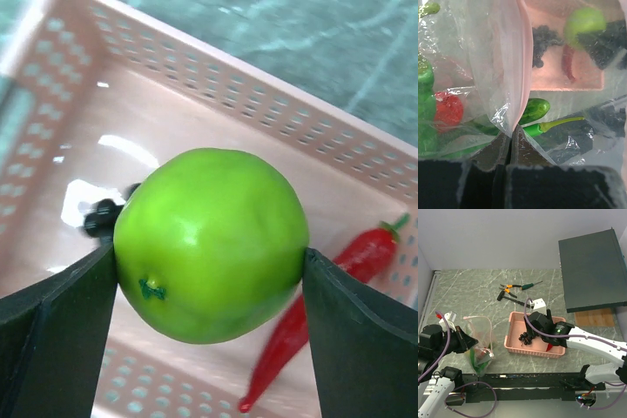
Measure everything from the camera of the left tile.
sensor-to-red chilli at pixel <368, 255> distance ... 27.4 centimetres
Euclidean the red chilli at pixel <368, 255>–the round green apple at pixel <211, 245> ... 18.9 centimetres
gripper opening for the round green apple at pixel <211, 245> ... 7.4 centimetres
